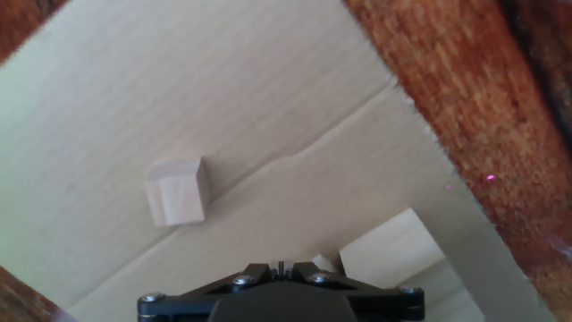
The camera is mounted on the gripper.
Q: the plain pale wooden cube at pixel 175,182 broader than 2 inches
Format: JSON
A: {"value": false}
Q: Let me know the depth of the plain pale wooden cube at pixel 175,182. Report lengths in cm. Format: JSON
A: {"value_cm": 23.4}
